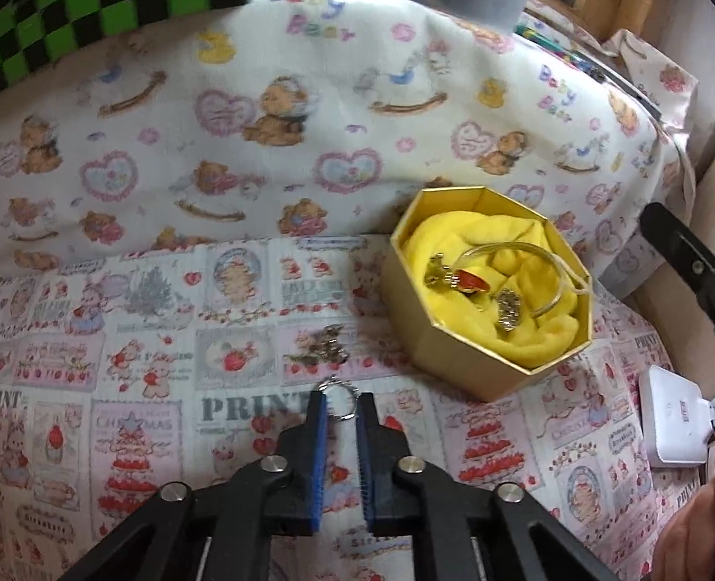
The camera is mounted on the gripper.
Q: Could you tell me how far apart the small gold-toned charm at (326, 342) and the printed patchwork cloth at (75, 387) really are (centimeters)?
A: roughly 14cm
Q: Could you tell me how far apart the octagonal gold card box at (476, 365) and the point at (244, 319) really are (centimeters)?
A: roughly 12cm
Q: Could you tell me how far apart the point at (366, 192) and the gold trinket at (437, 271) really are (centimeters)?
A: roughly 6cm
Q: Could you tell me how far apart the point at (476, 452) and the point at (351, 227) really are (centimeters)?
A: roughly 15cm
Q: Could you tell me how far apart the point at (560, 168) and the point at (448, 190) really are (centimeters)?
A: roughly 9cm
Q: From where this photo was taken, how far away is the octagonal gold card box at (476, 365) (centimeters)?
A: 13cm from the camera.
